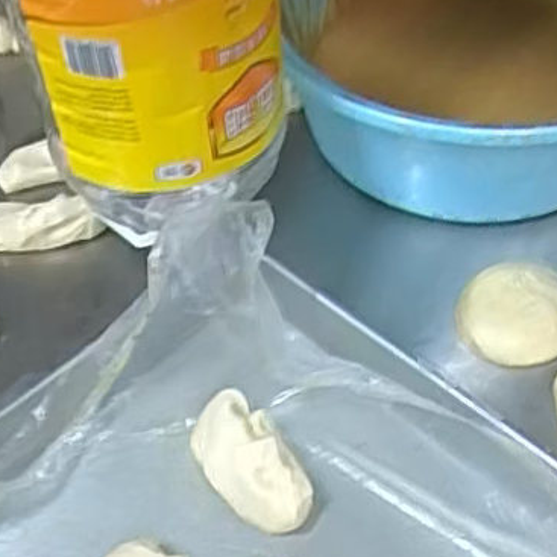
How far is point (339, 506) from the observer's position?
52.6cm

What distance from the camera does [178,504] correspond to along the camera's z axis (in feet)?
1.767

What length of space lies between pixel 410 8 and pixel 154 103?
0.416 m

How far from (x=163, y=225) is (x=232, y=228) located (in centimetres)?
4.9

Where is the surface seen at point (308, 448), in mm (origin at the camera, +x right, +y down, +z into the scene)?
(20, 109, 558)

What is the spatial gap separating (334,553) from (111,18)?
32.1cm

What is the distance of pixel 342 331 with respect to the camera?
550 millimetres

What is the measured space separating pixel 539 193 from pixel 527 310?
0.095 m

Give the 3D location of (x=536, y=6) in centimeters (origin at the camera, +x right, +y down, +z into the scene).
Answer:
(24.1, -25.4, 78.1)

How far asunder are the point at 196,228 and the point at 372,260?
263 mm

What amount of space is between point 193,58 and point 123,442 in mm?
252

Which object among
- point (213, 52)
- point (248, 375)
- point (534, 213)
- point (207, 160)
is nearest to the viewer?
point (213, 52)

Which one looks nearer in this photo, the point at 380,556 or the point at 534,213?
the point at 380,556

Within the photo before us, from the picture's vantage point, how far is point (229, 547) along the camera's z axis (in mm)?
517

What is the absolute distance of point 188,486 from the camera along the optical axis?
54.4cm

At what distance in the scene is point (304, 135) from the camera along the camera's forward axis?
30.31 inches

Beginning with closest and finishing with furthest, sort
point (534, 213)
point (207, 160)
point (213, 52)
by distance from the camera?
point (213, 52)
point (207, 160)
point (534, 213)

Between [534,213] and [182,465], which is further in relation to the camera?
[534,213]

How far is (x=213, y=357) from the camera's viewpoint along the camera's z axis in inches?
22.47

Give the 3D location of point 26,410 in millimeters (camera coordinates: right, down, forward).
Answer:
(-154, 81, 539)

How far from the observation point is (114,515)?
54.1 cm

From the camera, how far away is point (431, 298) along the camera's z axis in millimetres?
763

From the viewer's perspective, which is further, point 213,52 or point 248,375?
point 248,375
